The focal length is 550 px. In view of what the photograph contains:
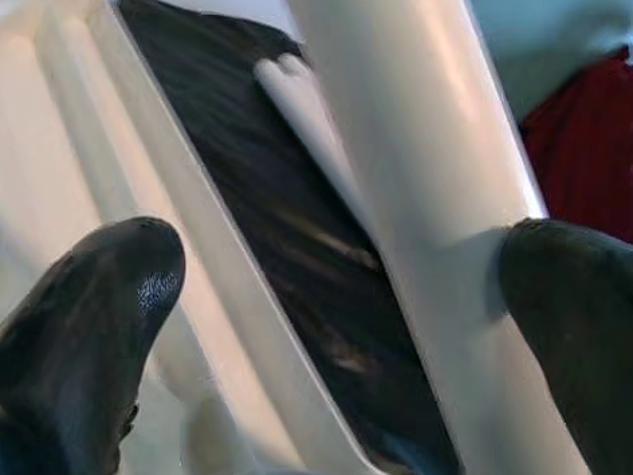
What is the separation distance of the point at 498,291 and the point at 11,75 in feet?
1.082

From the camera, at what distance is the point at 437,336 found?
0.105m

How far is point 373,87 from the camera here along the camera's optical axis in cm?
10.0

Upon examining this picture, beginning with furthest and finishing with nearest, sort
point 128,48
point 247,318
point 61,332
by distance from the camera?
point 128,48, point 247,318, point 61,332

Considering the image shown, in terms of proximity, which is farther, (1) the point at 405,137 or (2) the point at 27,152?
(2) the point at 27,152

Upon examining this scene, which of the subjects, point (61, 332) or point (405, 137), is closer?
point (61, 332)

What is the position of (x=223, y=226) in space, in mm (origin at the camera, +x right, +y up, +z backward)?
(-52, 6, -307)

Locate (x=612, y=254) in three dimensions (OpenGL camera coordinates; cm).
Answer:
(4.1, -0.2, -7.6)

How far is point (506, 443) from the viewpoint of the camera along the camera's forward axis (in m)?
0.104

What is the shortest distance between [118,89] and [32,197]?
0.436 feet

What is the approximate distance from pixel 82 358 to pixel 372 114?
0.065 metres

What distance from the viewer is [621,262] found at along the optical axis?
0.075 metres

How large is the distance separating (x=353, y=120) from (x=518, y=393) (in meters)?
0.059

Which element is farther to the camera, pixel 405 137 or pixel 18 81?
pixel 18 81

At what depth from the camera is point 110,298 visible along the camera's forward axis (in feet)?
0.240

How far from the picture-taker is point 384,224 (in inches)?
4.14

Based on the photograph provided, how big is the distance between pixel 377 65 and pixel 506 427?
7.1 cm

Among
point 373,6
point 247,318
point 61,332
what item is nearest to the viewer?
point 61,332

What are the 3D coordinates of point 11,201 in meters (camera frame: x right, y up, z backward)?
(-0.142, 0.016, -0.246)

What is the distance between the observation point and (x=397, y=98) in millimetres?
100

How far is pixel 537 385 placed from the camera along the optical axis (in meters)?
0.101

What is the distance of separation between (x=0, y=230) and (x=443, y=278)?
203 mm

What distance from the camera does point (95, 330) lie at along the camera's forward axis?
69 millimetres
